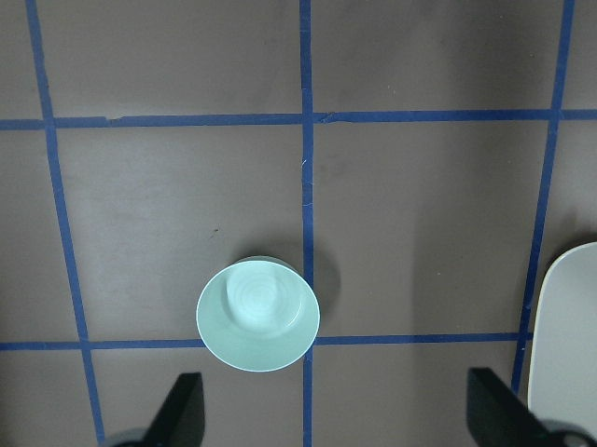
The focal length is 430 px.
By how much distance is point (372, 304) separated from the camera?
1.517 feet

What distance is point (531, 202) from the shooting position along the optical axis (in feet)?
1.421

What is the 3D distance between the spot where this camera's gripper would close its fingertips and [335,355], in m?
0.332

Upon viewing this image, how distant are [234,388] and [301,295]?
14.2cm

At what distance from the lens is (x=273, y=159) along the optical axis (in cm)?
41.8

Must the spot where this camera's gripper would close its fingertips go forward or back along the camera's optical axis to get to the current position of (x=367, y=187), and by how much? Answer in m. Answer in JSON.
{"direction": "forward", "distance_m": 0.267}

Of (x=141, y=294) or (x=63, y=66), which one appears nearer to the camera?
(x=63, y=66)

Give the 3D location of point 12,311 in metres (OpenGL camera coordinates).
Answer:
(-0.307, -0.094, -0.460)

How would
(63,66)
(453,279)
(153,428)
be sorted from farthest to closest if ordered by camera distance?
(453,279)
(63,66)
(153,428)

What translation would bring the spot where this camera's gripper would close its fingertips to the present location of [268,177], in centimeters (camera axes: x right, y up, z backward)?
(-4.3, 10.3, -26.3)

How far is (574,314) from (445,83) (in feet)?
0.929

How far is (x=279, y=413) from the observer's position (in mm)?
500

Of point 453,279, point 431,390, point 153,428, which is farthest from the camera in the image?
point 431,390

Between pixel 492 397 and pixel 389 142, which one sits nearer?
pixel 492 397

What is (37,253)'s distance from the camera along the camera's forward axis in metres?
0.442

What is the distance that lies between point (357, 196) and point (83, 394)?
37.9 cm

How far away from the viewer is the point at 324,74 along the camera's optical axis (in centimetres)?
39.7

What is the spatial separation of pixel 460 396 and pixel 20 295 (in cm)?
49.4

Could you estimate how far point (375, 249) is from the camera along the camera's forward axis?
445 millimetres

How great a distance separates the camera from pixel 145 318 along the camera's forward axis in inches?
18.28

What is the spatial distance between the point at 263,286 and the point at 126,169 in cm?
17.9

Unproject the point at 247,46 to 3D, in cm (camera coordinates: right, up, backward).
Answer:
(-4.7, 16.0, -39.0)

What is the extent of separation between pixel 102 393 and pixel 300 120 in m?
0.376

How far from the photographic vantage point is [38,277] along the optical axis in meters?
0.449

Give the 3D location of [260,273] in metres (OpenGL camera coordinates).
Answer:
(-0.041, -0.051, -0.448)

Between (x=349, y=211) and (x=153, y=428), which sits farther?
(x=349, y=211)

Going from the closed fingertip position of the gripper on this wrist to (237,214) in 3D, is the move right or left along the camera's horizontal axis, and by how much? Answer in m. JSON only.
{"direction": "left", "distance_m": 0.075}
